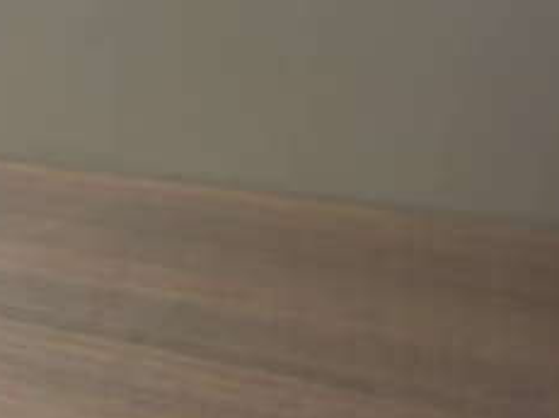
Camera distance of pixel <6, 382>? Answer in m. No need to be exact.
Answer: 0.39 m
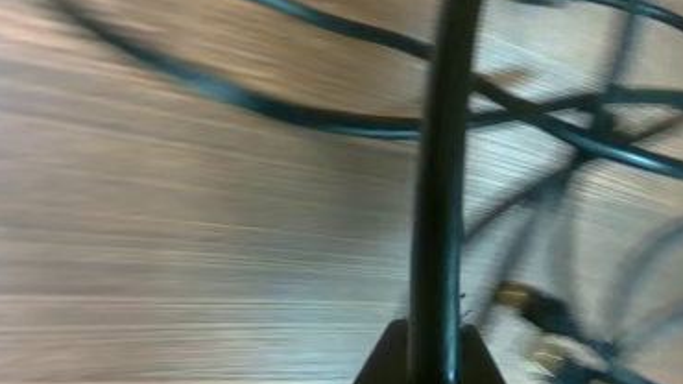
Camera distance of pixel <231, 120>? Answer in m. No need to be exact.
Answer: 0.23 m
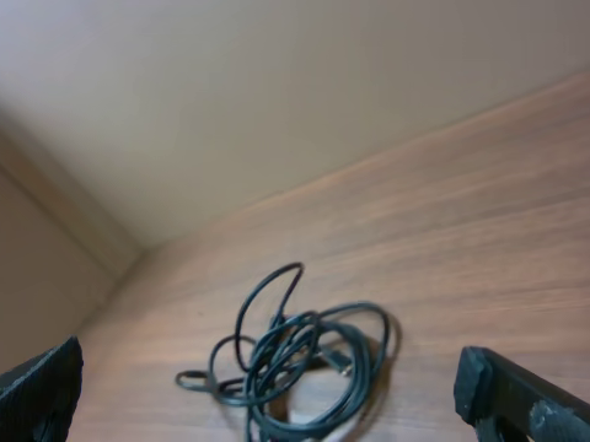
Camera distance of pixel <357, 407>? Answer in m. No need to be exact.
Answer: 0.31 m
